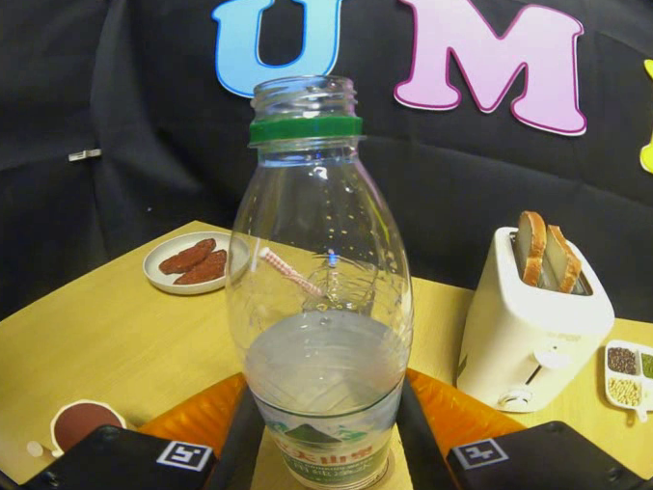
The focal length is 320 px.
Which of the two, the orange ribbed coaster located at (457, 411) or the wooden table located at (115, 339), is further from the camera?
Of the orange ribbed coaster located at (457, 411) and the wooden table located at (115, 339), the more remote from the camera is the wooden table.

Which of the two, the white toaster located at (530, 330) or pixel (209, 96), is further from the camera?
Of the white toaster located at (530, 330) and pixel (209, 96), the more remote from the camera is pixel (209, 96).

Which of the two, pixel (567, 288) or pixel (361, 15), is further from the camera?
Of pixel (567, 288) and pixel (361, 15), the more remote from the camera is pixel (361, 15).

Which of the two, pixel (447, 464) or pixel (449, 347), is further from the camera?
Of pixel (447, 464) and pixel (449, 347), the more remote from the camera is pixel (449, 347).

